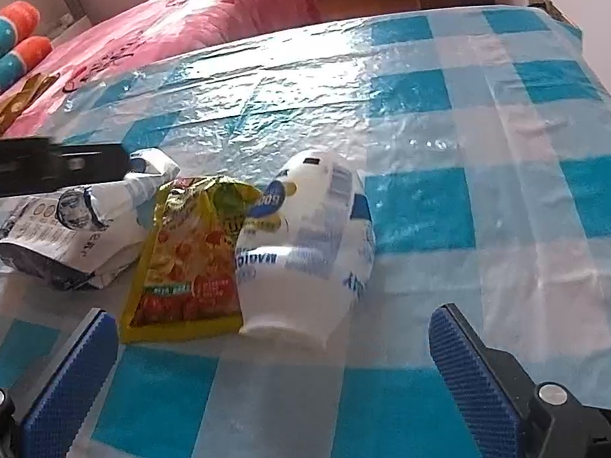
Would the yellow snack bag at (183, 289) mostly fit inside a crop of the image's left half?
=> yes
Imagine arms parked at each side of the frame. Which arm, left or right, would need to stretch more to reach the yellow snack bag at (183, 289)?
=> right
